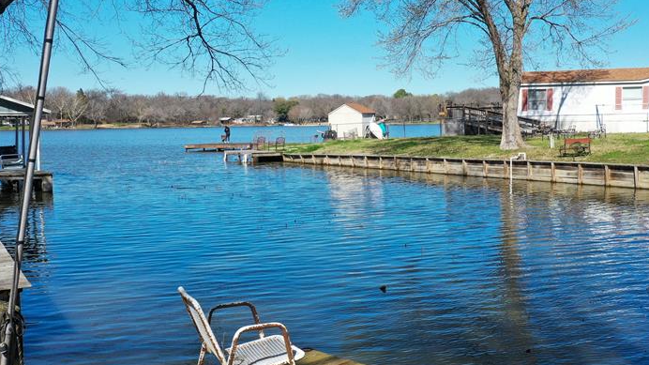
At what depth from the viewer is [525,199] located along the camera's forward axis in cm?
2807

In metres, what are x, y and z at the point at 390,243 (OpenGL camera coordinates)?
(1.71, -1.57, -18.78)

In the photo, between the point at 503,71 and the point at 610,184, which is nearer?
the point at 610,184

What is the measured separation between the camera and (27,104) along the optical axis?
31807mm

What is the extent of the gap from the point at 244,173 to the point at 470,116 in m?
18.9

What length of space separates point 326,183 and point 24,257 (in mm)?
21509

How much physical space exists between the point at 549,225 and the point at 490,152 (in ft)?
66.0

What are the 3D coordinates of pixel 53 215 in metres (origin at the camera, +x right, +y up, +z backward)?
(-9.73, -1.19, -26.89)

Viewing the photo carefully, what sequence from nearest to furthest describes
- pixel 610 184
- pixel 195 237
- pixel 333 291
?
pixel 333 291
pixel 195 237
pixel 610 184

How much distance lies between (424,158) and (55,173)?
24.5 m

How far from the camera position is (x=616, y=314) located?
11245mm

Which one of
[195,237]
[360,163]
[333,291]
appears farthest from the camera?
[360,163]

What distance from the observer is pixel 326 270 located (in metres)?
15.4

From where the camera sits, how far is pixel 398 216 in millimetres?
24271

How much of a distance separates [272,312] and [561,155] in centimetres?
2880

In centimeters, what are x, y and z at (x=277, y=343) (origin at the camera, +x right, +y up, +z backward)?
(-41, -140, -638)

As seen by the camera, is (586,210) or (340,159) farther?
(340,159)

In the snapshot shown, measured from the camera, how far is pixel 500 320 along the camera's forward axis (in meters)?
11.1

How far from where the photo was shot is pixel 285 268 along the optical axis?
15.7 meters

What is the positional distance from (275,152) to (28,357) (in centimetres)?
4878

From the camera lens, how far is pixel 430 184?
3575cm

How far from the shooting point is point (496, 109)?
55.6m

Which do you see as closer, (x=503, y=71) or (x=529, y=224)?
(x=529, y=224)
